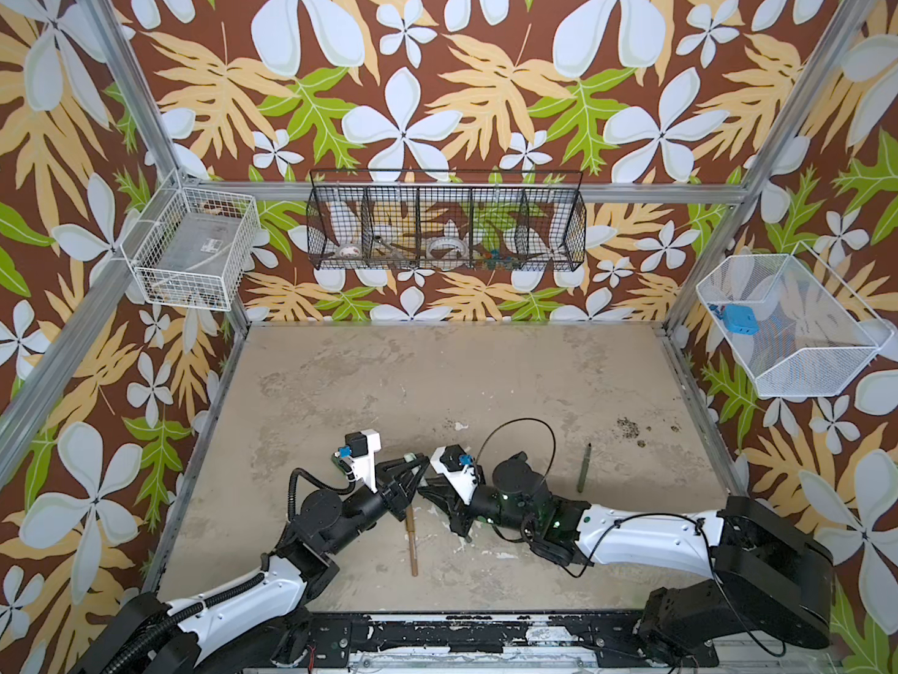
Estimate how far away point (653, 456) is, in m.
0.980
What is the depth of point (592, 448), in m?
0.991
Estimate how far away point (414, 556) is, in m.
0.839
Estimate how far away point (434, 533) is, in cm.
87.6
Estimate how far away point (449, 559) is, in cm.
84.7
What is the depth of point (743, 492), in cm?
97.9
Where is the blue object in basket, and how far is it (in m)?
(739, 320), 0.867 m
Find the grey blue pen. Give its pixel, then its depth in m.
(581, 480), 0.942 m
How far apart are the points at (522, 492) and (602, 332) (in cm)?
76.4
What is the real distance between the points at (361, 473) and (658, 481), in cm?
66.3
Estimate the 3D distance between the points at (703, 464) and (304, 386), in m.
0.922
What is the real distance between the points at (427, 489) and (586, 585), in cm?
35.9
